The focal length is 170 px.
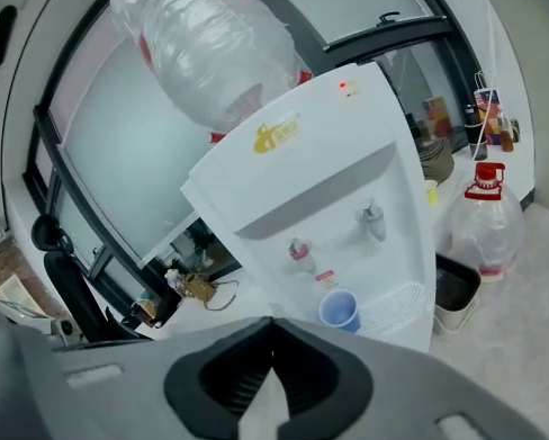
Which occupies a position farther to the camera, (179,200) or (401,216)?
(179,200)

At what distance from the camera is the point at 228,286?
2.909 feet

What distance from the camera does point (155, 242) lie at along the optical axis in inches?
42.01

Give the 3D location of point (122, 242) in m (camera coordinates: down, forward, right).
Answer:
(0.154, 1.059, -1.201)

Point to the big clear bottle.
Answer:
[205, 46]

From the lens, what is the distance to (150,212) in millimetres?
969

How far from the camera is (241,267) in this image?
976mm

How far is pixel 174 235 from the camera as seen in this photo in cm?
101.3

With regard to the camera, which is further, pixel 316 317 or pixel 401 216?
pixel 316 317

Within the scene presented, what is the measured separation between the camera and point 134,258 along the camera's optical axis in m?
1.095

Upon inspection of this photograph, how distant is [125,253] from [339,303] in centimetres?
150.3

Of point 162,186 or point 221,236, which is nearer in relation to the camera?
point 221,236

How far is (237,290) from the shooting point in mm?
810

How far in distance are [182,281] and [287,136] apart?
3.874 feet

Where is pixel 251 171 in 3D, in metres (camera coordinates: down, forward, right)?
(-0.058, 0.201, -0.027)

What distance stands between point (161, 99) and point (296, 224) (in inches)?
39.82

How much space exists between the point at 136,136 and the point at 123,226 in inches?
27.19

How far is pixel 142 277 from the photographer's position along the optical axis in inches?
42.64
